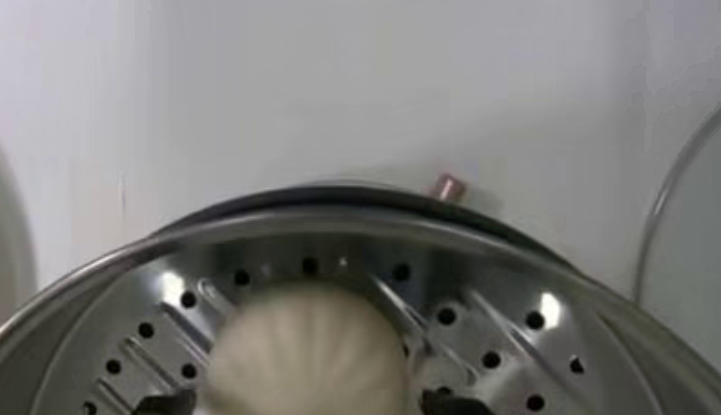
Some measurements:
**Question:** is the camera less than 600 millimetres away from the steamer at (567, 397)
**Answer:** Yep

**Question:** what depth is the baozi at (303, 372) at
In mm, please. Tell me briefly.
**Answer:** It's about 225 millimetres away.

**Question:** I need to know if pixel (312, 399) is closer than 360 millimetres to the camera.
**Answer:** Yep

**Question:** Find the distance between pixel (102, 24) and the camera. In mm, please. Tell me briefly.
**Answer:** 371 millimetres, roughly.

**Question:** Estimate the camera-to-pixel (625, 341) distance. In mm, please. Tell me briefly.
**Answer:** Close to 236 millimetres.

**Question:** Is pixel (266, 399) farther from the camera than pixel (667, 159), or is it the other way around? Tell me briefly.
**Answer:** My answer is pixel (667, 159).

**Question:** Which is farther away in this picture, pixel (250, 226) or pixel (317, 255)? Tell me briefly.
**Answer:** Pixel (317, 255) sits farther back.

